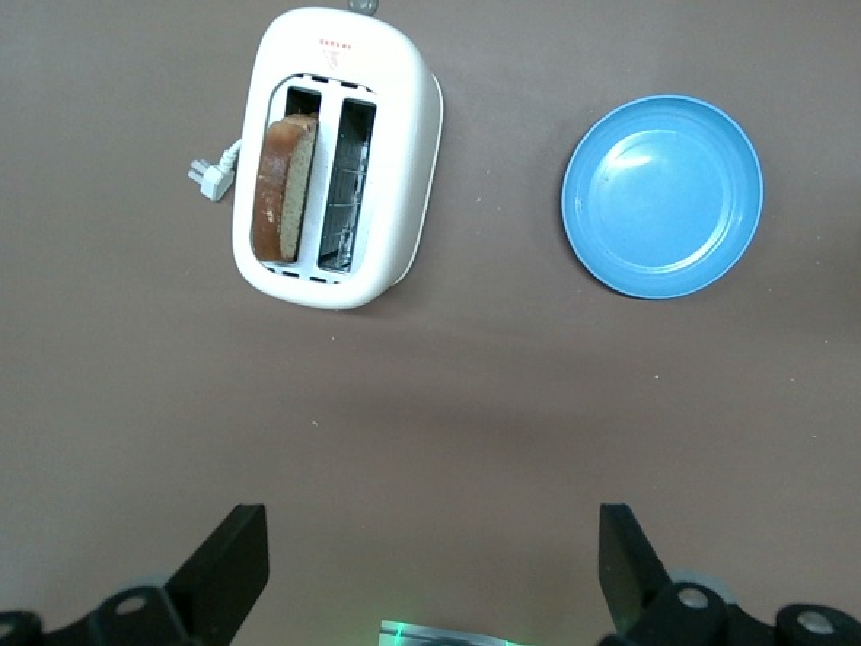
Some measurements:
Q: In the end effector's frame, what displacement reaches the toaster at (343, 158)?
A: 0.090m left; 0.150m up; 0.291m forward.
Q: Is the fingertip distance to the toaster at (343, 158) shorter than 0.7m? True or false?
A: True.
